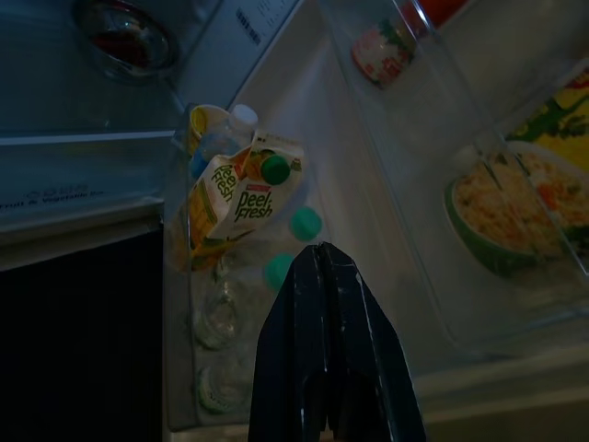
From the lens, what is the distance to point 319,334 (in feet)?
0.239

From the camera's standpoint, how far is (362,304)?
3.04 inches

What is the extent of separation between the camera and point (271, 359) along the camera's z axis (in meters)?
0.076

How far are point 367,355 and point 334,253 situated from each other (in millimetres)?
30

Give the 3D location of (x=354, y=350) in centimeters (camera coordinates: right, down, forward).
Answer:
(1.1, 2.5, 6.8)

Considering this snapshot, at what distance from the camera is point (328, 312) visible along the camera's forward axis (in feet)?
0.254

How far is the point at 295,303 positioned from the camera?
80mm

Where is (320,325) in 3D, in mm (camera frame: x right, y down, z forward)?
(5, 22, 75)

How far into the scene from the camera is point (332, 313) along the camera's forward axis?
0.076m

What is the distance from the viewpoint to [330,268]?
0.284 feet

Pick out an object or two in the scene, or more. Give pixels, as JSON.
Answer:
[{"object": "juice carton", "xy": [241, 189]}]

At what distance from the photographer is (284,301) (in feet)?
0.276
